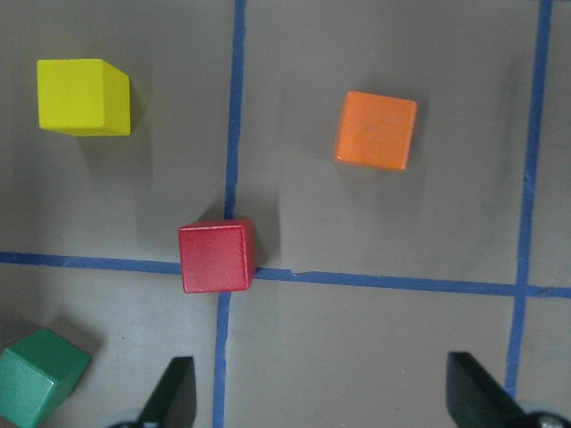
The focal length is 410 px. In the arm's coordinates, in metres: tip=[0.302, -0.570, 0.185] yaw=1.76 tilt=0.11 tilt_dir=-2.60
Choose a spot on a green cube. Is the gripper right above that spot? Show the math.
Green cube: at (42, 367)
Where the gripper would land: (311, 281)
Offset right in the picture: about -0.206 m
Offset up in the picture: about -0.056 m
Picture right, in the arm's axes = (cos(yaw), sin(yaw)) = (cos(1.76), sin(1.76)) = (-0.188, 0.982)
Picture up, in the arm's axes = (-sin(yaw), cos(yaw)) = (-0.982, -0.188)
Move = offset right * picture right + offset up * picture up = -0.206 * (-0.188, 0.982) + (-0.056) * (-0.982, -0.188) = (0.094, -0.192) m
Target = tip + move = (0.302, -0.570) + (0.094, -0.192) = (0.396, -0.762) m
Length of the move = sqrt(0.094^2 + (-0.192)^2) = 0.214 m
Lined up (within 0.02 m)? 0.214 >= 0.02, so no
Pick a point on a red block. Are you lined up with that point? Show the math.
Red block: at (217, 249)
Where the gripper would land: (311, 281)
Offset right in the picture: about -0.068 m
Offset up in the picture: about 0.033 m
Picture right, in the arm's axes = (cos(yaw), sin(yaw)) = (cos(1.76), sin(1.76)) = (-0.188, 0.982)
Picture up, in the arm's axes = (-sin(yaw), cos(yaw)) = (-0.982, -0.188)
Move = offset right * picture right + offset up * picture up = -0.068 * (-0.188, 0.982) + 0.033 * (-0.982, -0.188) = (-0.020, -0.073) m
Target = tip + move = (0.302, -0.570) + (-0.020, -0.073) = (0.282, -0.643) m
Length of the move = sqrt((-0.020)^2 + (-0.073)^2) = 0.076 m
Lined up (within 0.02 m)? 0.076 >= 0.02, so no
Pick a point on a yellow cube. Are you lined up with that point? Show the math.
Yellow cube: at (84, 102)
Where the gripper would land: (311, 281)
Offset right in the picture: about -0.159 m
Offset up in the picture: about 0.139 m
Picture right, in the arm's axes = (cos(yaw), sin(yaw)) = (cos(1.76), sin(1.76)) = (-0.188, 0.982)
Picture up, in the arm's axes = (-sin(yaw), cos(yaw)) = (-0.982, -0.188)
Move = offset right * picture right + offset up * picture up = -0.159 * (-0.188, 0.982) + 0.139 * (-0.982, -0.188) = (-0.107, -0.182) m
Target = tip + move = (0.302, -0.570) + (-0.107, -0.182) = (0.195, -0.752) m
Length of the move = sqrt((-0.107)^2 + (-0.182)^2) = 0.211 m
Lined up (within 0.02 m)? 0.211 >= 0.02, so no
